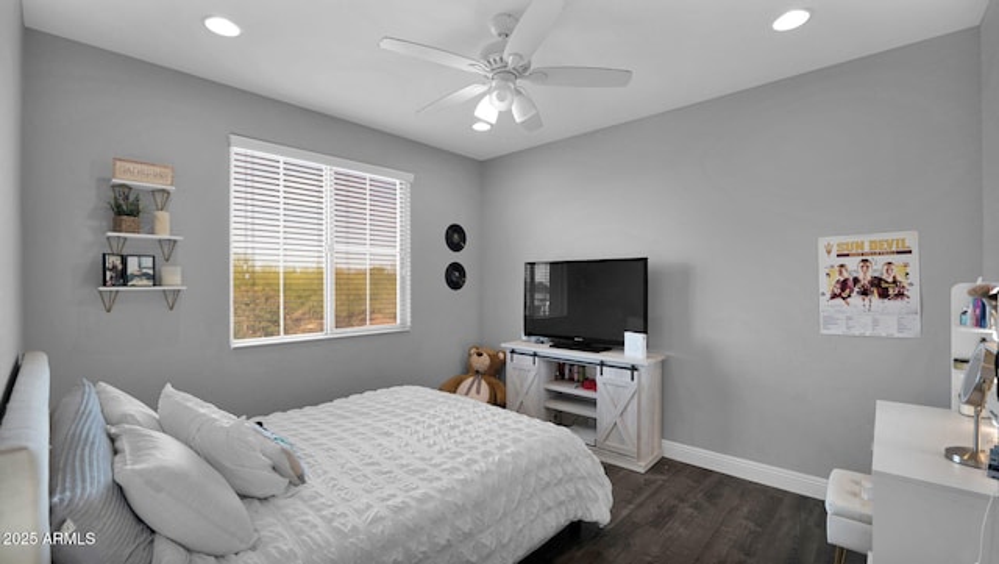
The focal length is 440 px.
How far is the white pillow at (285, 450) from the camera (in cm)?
174.7
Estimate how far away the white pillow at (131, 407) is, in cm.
178.5
